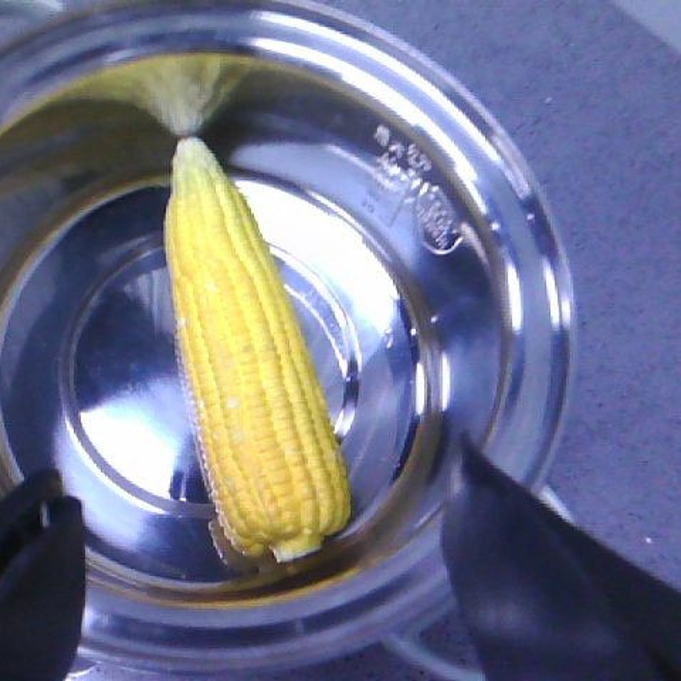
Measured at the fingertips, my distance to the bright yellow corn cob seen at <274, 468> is 13 centimetres.
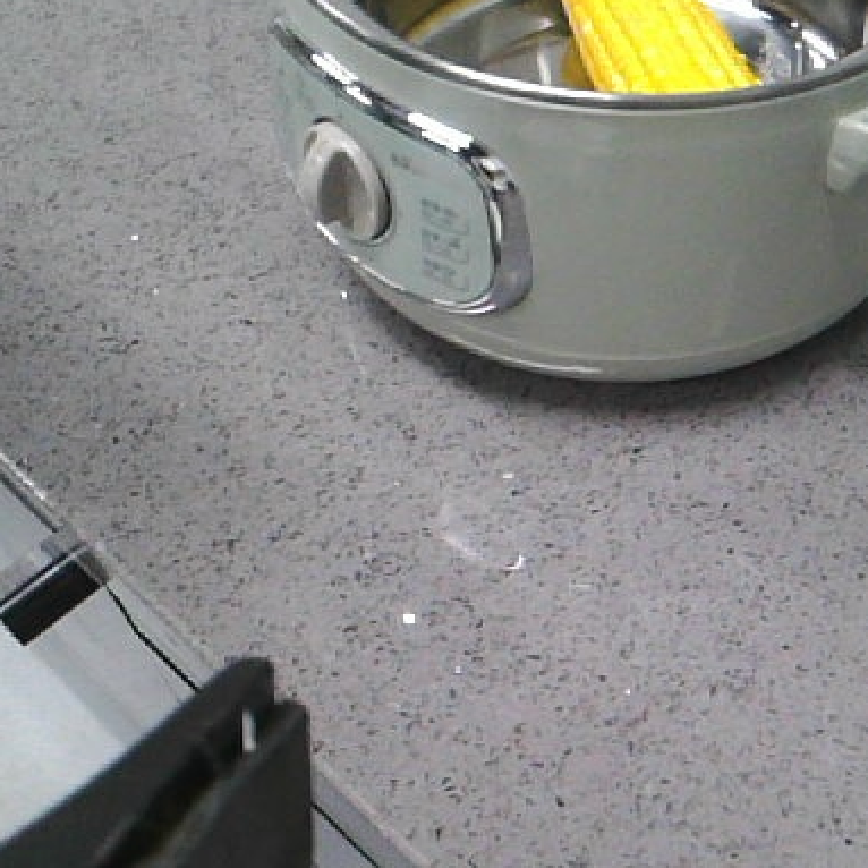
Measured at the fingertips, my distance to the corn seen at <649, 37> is 33 centimetres.
